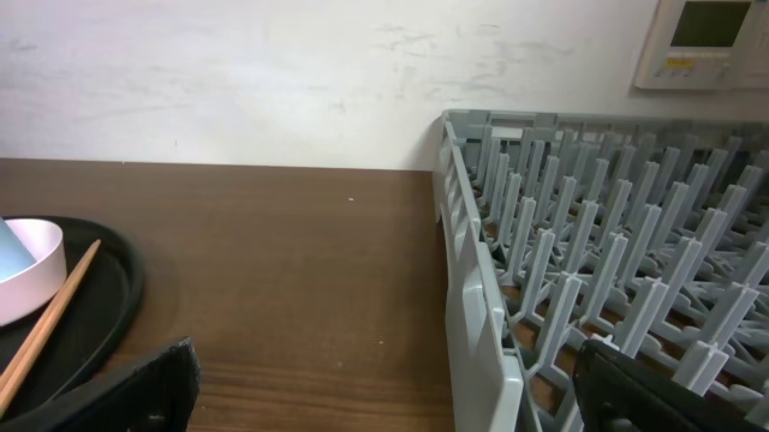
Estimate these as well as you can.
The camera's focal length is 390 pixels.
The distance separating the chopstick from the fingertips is 32 centimeters.
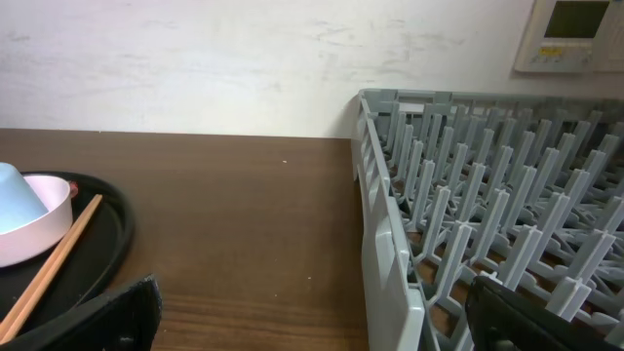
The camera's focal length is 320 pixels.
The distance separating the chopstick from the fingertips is 32 centimeters.
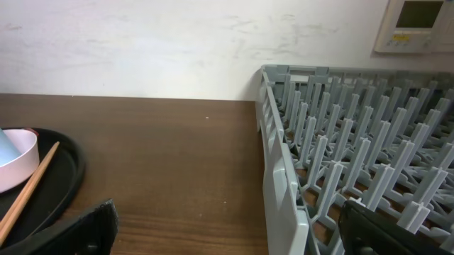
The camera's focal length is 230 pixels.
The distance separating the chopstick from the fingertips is 32 centimeters.
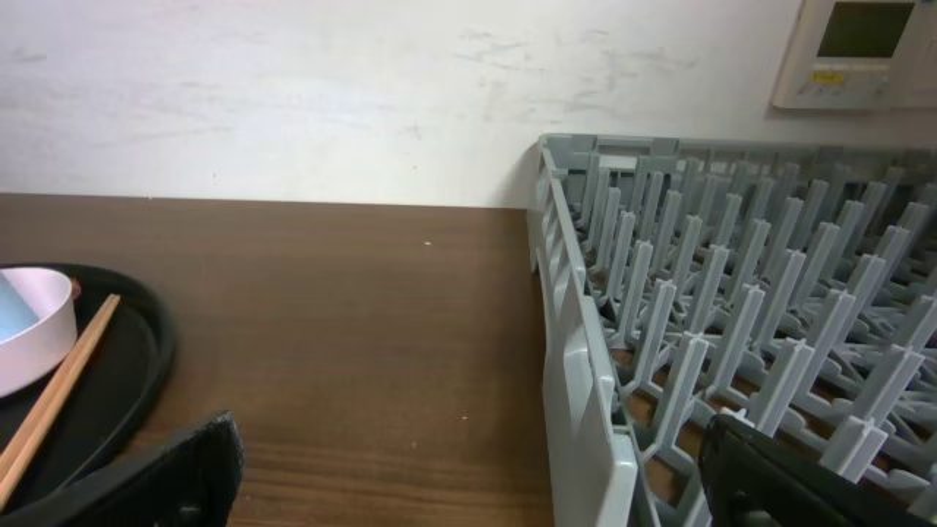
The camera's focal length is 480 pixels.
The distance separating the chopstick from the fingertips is 37 centimeters.
